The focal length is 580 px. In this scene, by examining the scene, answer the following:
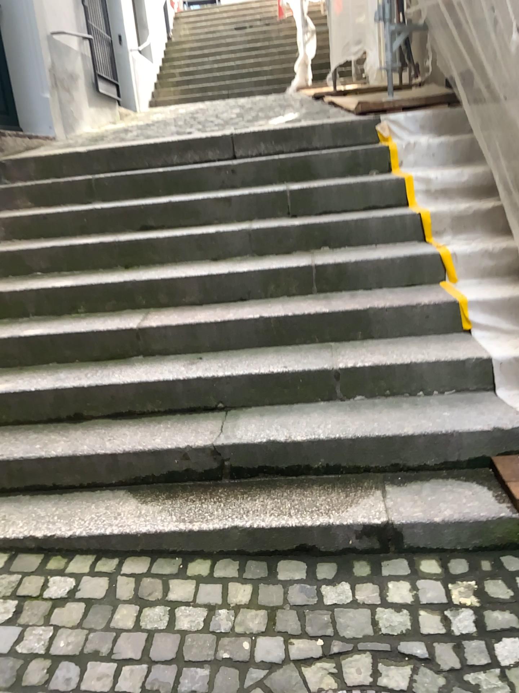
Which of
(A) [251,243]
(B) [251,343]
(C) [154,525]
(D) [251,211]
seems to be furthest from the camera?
(D) [251,211]

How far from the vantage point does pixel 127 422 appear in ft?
8.13

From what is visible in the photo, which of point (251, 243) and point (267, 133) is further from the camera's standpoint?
point (267, 133)

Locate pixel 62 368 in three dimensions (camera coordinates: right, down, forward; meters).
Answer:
(-0.93, 0.14, 2.76)

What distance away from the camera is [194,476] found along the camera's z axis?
229 centimetres

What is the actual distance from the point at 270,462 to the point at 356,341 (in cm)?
73

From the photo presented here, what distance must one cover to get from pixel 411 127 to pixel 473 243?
1115 mm

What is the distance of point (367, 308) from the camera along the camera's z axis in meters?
2.72

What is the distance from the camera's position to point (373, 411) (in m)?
2.35

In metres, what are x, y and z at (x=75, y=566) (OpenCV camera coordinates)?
(-0.62, 0.77, 1.98)

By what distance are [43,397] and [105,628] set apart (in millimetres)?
1177

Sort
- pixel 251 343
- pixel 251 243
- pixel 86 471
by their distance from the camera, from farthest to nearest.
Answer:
pixel 251 243 > pixel 251 343 > pixel 86 471

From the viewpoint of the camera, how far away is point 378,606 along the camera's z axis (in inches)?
69.1

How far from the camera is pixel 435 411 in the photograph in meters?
2.29

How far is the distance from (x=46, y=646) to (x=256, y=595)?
2.08 feet

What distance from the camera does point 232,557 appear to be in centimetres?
199

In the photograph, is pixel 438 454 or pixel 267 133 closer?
pixel 438 454

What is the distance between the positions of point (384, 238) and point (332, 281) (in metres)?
0.41

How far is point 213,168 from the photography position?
376 cm

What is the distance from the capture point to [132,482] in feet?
7.56

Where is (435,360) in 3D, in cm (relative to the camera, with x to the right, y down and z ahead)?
(73, 9, 240)

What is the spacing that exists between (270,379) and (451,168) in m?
1.82

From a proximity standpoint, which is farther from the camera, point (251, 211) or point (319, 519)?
point (251, 211)
